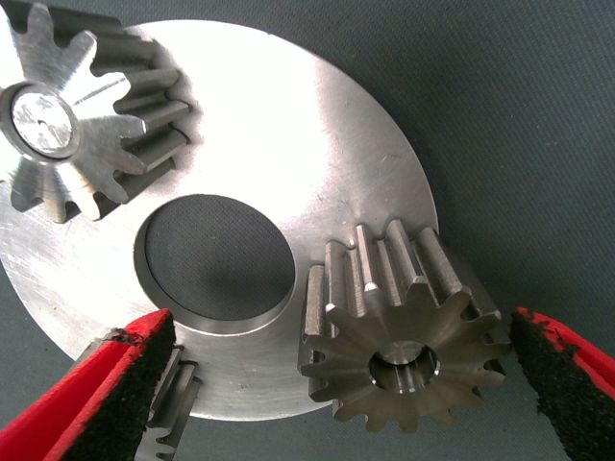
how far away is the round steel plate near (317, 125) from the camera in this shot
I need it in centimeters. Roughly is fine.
Roughly 9 centimeters from the viewpoint.

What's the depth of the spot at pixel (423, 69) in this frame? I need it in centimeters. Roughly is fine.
Looks like 9 centimeters.

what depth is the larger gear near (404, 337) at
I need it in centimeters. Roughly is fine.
The camera is 8 centimeters from the larger gear near (404, 337).

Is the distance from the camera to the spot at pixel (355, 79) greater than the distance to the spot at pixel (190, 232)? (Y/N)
N

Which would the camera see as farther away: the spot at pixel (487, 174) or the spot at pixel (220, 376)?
The spot at pixel (220, 376) is further.

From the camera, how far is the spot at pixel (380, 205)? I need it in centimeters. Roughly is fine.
Estimated at 10 centimeters.

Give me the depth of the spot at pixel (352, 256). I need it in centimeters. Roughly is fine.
Estimated at 10 centimeters.

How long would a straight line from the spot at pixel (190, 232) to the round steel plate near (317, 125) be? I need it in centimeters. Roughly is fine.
Estimated: 5 centimeters.

